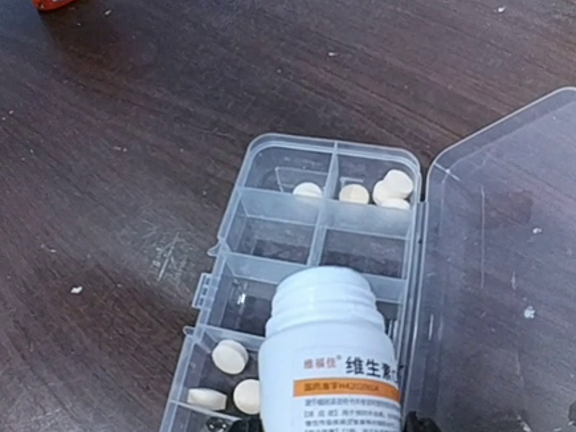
- How far is pixel 294,415 from where the picture was taken (metres)? A rough figure will do. Answer in JSON.
- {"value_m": 0.08}
- How much distance lies between pixel 294,415 and pixel 428,52, point to point (metres)? A rough figure will do. Answer in JSON.
- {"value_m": 0.19}
- From this vantage point, how far off is pixel 60,292 (metres)? A rough figure will do. Answer in JSON.
- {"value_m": 0.16}
- What's the distance from my viewpoint to pixel 428,52 (metres)? A rough figure will do. Answer in JSON.
- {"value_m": 0.21}
